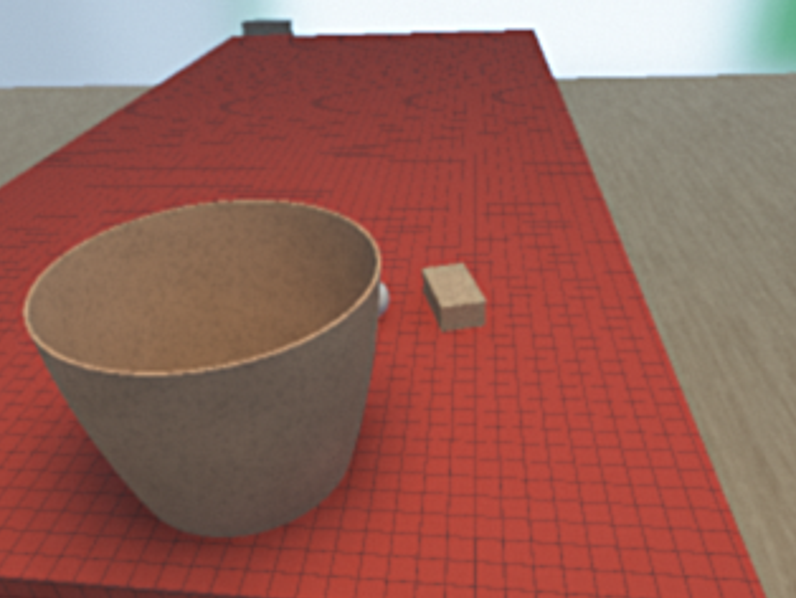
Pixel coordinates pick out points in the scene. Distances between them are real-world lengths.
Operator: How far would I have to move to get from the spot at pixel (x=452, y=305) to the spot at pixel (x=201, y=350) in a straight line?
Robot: ~0.240 meters
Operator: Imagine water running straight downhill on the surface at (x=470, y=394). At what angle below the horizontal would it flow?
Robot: ~0 degrees
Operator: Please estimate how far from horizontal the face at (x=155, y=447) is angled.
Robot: ~81 degrees
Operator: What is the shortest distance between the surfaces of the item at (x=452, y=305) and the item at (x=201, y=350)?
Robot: ~0.133 meters
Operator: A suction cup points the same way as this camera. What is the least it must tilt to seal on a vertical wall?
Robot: ~32 degrees
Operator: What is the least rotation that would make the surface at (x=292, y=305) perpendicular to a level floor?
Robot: ~11 degrees
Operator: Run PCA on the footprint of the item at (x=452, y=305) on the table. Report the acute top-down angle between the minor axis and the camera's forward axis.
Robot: ~78 degrees
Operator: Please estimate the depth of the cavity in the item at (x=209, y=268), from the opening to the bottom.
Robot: ~0.160 meters
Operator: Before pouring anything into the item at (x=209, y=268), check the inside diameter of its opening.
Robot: ~0.226 meters
